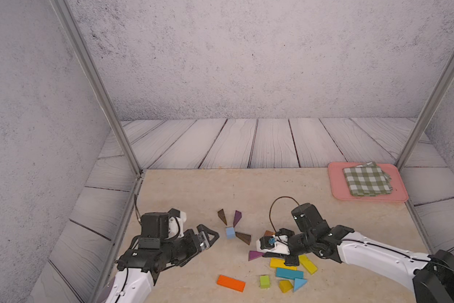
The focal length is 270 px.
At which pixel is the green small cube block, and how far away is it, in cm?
(265, 281), 88.0 cm
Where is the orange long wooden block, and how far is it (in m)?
(223, 281), 0.915 m
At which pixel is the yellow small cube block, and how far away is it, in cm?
(285, 286), 87.4 cm
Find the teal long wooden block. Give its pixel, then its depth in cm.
(283, 273), 91.9 cm
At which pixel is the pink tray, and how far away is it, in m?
(338, 179), 1.199 m
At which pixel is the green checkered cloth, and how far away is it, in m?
(366, 179), 1.180 m
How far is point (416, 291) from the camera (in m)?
0.460
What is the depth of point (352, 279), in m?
0.906
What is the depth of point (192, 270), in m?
0.939
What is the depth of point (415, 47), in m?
0.881
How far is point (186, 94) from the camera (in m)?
1.005
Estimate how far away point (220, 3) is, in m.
0.793
